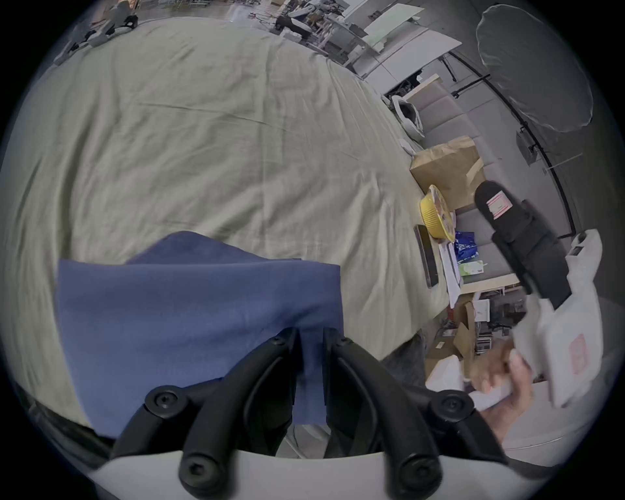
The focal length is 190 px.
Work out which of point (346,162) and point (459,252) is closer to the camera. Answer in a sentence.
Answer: Of point (346,162) and point (459,252), the camera is closer to point (346,162).
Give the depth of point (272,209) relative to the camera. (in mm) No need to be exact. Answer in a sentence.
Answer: From where the picture was taken, point (272,209) is about 197 millimetres away.
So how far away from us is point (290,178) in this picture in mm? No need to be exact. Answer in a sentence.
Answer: In camera coordinates, point (290,178) has a depth of 224 millimetres.
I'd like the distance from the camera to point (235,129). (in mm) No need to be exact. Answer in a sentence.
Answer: By my estimate, point (235,129) is 192 millimetres from the camera.
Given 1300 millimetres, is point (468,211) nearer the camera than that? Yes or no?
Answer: yes
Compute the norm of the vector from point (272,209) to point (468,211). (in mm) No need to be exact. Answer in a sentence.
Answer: The vector from point (272,209) to point (468,211) has a length of 865 millimetres.
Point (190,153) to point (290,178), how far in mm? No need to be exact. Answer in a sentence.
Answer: Between point (190,153) and point (290,178), the distance is 126 millimetres.
